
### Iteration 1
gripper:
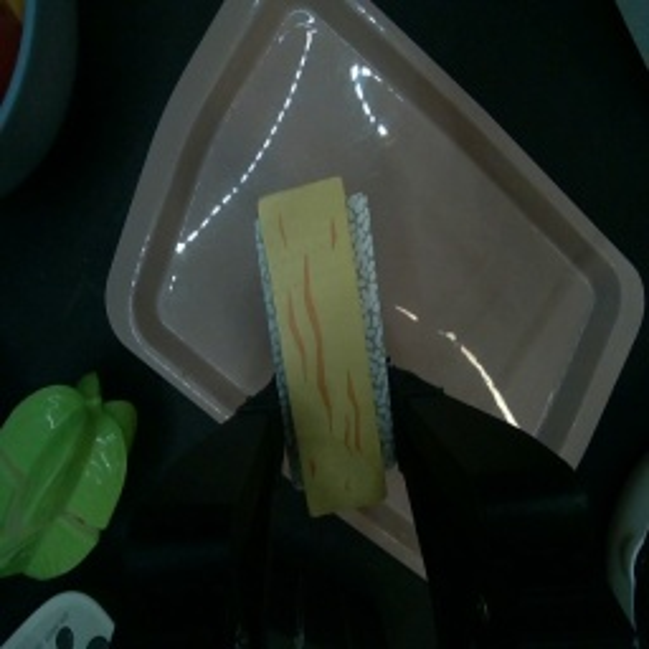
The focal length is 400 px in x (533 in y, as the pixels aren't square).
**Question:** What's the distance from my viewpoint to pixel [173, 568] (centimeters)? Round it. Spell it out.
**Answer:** seven centimetres

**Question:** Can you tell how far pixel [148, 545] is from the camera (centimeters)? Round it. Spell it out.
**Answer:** seven centimetres

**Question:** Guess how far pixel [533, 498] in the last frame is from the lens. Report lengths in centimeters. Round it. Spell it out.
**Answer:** seven centimetres


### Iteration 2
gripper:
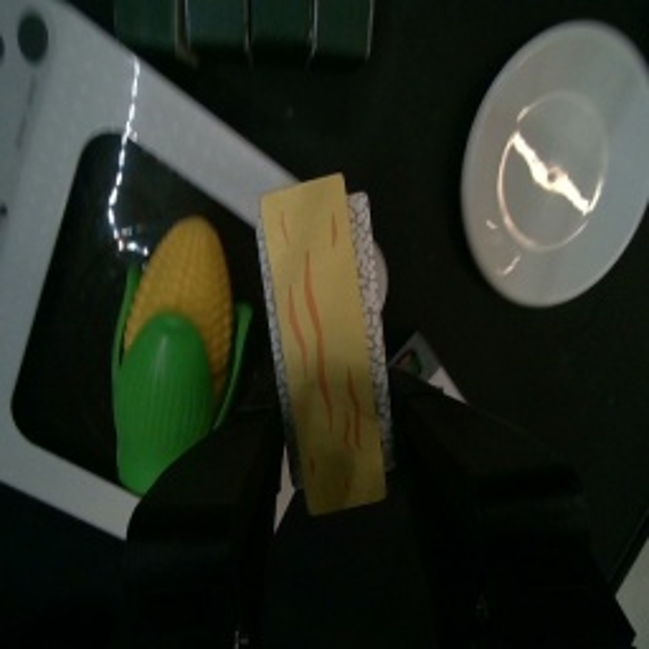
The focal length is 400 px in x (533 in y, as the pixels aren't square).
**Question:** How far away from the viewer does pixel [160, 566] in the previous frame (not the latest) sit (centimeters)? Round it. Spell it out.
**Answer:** seven centimetres

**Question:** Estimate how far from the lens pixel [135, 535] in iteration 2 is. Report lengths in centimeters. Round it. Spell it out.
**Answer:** seven centimetres


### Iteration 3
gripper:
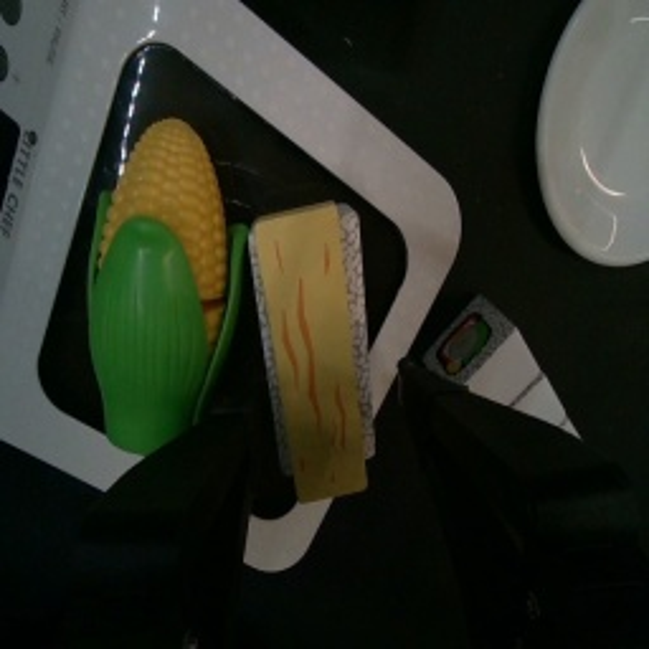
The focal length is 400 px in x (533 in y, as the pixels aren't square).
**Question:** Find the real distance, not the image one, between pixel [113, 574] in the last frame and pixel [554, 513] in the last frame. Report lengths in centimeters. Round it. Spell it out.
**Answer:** eight centimetres

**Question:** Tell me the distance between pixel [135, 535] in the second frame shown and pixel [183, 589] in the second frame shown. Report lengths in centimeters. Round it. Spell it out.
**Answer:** one centimetre

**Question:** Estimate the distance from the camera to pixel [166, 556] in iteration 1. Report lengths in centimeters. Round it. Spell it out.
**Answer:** seven centimetres

